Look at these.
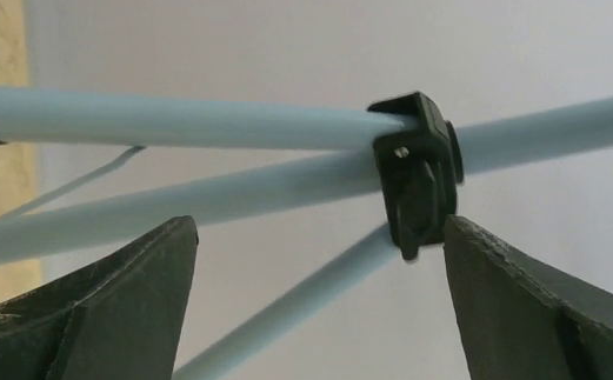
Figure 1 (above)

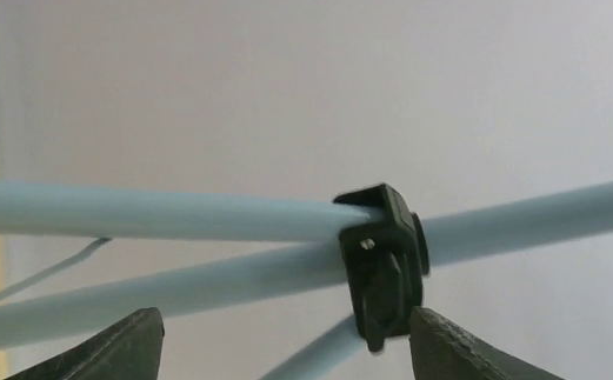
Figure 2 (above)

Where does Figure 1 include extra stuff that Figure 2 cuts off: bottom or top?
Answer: bottom
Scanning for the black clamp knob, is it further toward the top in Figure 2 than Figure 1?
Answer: no
